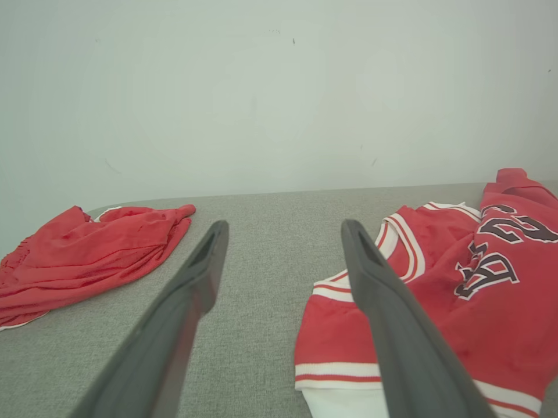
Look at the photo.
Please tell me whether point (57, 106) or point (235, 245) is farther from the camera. For point (57, 106) versus point (235, 245), the deeper object is point (57, 106).
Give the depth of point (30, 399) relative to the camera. Point (30, 399) has a depth from the camera of 18.9 cm.
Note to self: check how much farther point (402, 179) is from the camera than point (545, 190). Relative to the camera, point (402, 179) is deeper than point (545, 190) by 32.9 cm.
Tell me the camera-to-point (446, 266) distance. Along the camera's viewing axis, point (446, 266) is 24.7 cm out.
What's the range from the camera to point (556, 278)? In camera coordinates, point (556, 278) has a depth of 23.5 cm.
